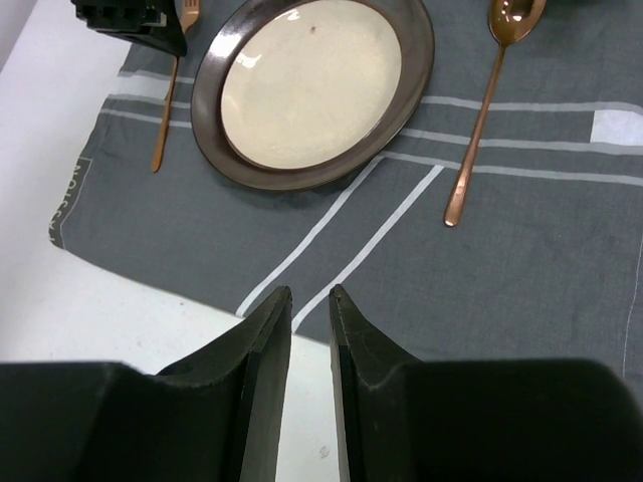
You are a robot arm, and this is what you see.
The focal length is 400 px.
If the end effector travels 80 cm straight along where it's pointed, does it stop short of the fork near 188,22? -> No
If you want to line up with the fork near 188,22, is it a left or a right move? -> To line up with the fork near 188,22, the gripper must shift left.
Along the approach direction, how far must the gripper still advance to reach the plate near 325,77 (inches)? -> The forward offset of the plate near 325,77 from the gripper's fingertips along the tool axis is 10.2 in.
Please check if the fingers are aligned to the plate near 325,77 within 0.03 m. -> No
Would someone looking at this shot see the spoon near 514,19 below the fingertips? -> No.
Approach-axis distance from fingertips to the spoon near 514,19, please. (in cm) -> In the gripper's forward direction, the gap from the tips to the spoon near 514,19 measures 23.8 cm.
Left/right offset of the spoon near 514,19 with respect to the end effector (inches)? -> The lateral shift required before the jaws line up with the spoon near 514,19 is 5.9 in right.
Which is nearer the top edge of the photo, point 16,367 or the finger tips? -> The finger tips are closer to the top edge than point 16,367.
